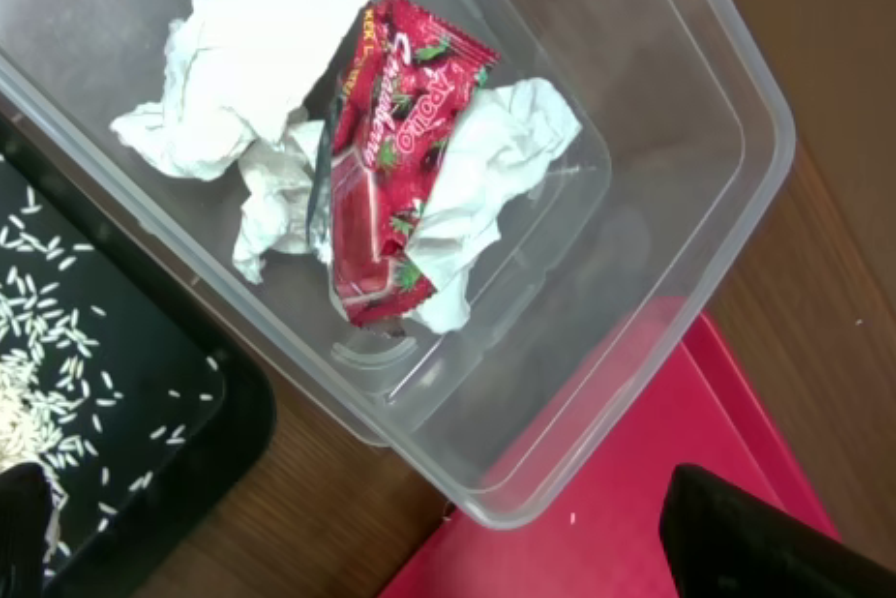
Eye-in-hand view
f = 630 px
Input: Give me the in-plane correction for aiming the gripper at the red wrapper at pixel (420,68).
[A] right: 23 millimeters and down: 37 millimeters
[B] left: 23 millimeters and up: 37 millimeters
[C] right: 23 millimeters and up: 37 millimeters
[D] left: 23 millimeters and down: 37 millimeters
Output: C
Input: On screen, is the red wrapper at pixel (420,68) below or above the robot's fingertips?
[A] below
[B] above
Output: B
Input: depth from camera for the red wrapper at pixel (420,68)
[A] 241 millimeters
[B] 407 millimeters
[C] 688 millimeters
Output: A
